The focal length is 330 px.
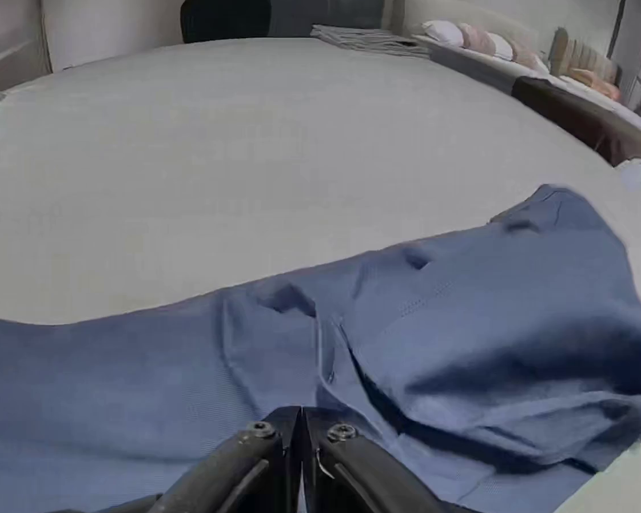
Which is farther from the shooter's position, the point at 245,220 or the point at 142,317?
the point at 245,220

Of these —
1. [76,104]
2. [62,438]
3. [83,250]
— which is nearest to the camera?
[62,438]

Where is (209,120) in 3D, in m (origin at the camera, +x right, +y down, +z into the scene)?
(-0.123, -0.155, 0.333)

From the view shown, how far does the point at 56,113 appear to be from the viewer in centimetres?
39.4

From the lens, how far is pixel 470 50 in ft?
6.988

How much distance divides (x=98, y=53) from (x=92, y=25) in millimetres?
239

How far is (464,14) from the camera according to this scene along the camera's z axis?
7.406 feet

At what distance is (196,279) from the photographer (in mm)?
165

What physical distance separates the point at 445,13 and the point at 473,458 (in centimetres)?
325.0

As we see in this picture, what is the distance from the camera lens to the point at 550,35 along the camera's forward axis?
8.871ft

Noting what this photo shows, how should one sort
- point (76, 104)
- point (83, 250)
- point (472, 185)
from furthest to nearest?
point (76, 104) > point (472, 185) > point (83, 250)

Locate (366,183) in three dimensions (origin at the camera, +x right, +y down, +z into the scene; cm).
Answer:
(3.6, -5.7, 25.1)

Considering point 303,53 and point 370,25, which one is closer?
point 303,53

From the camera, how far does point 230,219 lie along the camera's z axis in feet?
0.665

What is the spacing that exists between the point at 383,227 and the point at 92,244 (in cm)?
19.3

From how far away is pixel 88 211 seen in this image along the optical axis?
201 millimetres

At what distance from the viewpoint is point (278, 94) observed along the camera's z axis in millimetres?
420

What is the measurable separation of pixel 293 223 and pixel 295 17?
2.787m

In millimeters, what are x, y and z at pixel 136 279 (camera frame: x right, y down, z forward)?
(-102, 12, 161)

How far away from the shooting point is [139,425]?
10.3 centimetres

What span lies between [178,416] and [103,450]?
0.036 m

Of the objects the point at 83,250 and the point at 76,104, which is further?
the point at 76,104

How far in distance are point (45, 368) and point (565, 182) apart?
1.674 ft
